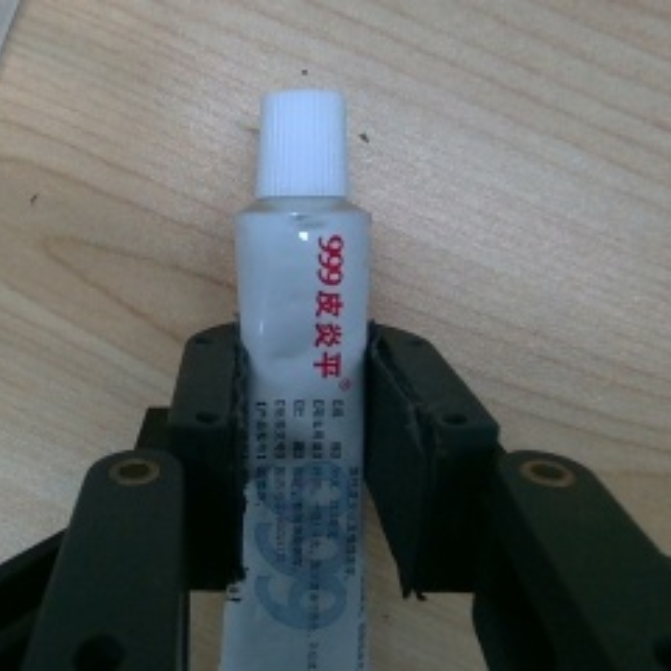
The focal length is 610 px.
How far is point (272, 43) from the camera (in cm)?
10.9
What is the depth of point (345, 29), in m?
0.108
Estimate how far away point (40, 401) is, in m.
0.117
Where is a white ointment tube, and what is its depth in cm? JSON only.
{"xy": [306, 267], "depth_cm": 8.2}
